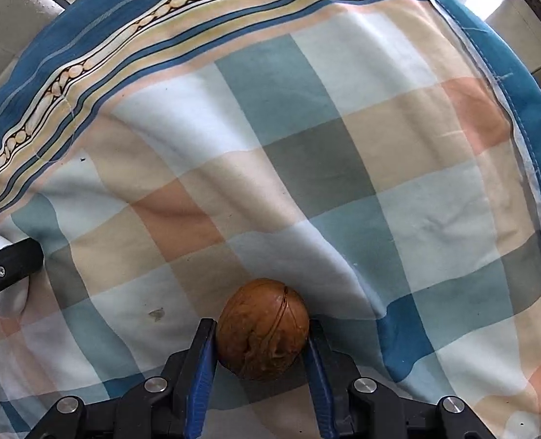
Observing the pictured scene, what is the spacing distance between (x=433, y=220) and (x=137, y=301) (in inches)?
4.91

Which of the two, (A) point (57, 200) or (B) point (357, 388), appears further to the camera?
(A) point (57, 200)

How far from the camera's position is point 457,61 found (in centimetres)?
9.3

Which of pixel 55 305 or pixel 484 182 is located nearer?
pixel 484 182

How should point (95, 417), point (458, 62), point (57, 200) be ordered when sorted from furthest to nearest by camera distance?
point (57, 200), point (458, 62), point (95, 417)

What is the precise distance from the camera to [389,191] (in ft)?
0.330

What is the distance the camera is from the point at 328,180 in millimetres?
102

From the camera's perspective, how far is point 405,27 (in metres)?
0.093

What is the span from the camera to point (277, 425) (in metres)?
0.114

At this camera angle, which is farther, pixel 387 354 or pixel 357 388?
pixel 387 354

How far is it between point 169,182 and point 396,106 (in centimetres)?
8.8

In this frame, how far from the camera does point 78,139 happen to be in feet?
0.360

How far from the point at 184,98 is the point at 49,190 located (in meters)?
0.083

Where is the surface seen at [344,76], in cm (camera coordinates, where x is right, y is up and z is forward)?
(2.6, 5.1, 9.6)

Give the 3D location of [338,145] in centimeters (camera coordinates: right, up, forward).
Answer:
(2.3, 2.6, 10.0)

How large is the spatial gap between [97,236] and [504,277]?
17.8 centimetres

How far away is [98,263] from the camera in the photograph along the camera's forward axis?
0.391 feet

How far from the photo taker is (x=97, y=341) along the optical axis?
121 mm

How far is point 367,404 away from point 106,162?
125 mm

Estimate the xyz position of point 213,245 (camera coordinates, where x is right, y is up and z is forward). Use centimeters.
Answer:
(-2.1, -1.0, 11.1)

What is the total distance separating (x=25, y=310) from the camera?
126 mm

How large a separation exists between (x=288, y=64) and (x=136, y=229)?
0.286 ft

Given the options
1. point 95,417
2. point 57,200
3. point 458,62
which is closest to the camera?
point 95,417
